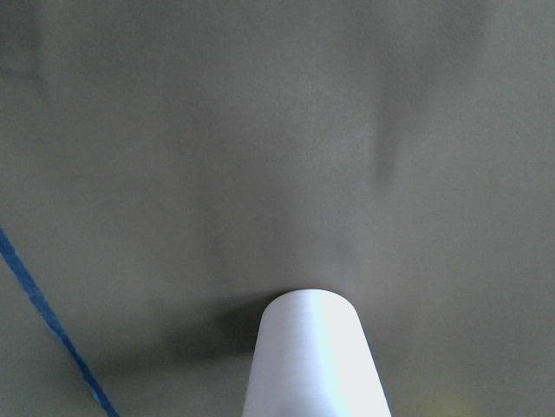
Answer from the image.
At what distance from the camera does the point at [476, 393] appear? Roughly is fine.
Answer:
approximately 31 cm
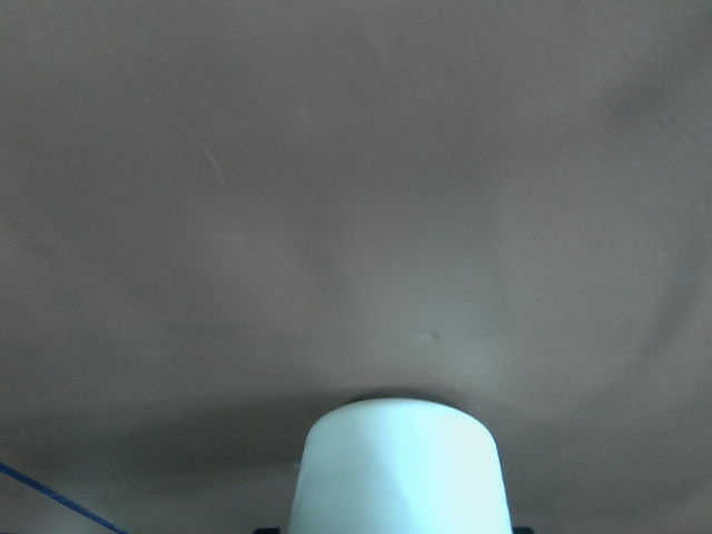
At what distance from the camera does the point at [629, 180] appear? Roughly is fine.
Answer:
approximately 9 cm
